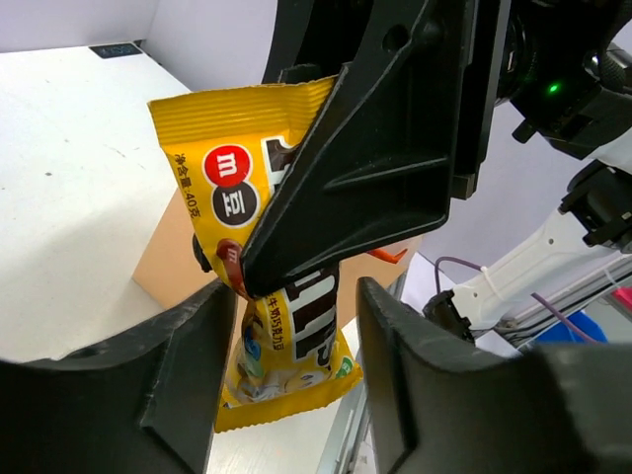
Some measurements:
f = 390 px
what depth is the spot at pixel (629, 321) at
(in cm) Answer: About 137cm
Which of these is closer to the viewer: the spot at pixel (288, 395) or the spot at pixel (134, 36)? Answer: The spot at pixel (288, 395)
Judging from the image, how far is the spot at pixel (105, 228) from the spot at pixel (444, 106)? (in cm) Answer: About 47cm
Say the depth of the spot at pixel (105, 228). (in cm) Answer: About 48cm
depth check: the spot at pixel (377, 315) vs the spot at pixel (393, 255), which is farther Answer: The spot at pixel (393, 255)
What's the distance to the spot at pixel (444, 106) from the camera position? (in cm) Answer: About 12cm
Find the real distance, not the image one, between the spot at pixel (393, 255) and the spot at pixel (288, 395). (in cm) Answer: About 17cm
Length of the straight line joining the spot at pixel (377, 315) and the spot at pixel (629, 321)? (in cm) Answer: About 171cm
